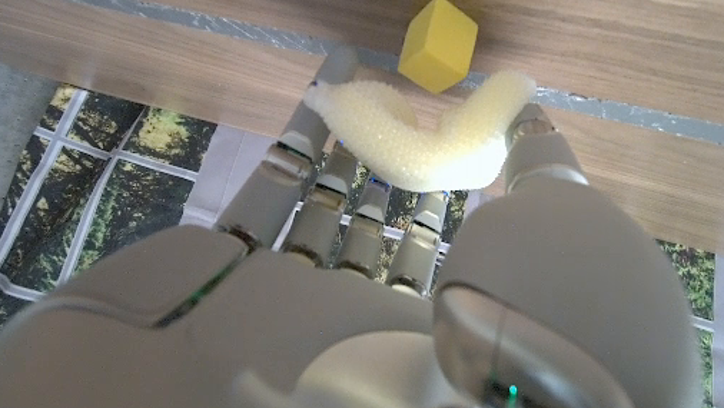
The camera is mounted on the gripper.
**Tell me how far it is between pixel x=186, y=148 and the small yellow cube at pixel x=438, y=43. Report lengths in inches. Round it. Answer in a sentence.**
Pixel x=186, y=148 and the small yellow cube at pixel x=438, y=43 sit about 19 inches from each other.

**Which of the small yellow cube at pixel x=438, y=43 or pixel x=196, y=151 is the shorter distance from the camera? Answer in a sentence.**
Of the small yellow cube at pixel x=438, y=43 and pixel x=196, y=151, the camera is closer to the small yellow cube at pixel x=438, y=43.

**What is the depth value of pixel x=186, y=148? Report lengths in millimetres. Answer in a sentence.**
Looking through the camera, pixel x=186, y=148 is about 506 millimetres away.

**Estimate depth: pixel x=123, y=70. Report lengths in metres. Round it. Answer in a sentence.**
From the viewpoint of this photo, pixel x=123, y=70 is 0.39 metres away.

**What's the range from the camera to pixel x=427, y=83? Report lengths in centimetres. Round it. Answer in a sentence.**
Looking through the camera, pixel x=427, y=83 is about 15 centimetres away.

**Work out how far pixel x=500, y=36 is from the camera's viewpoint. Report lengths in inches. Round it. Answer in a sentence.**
Pixel x=500, y=36 lies at roughly 6 inches from the camera.

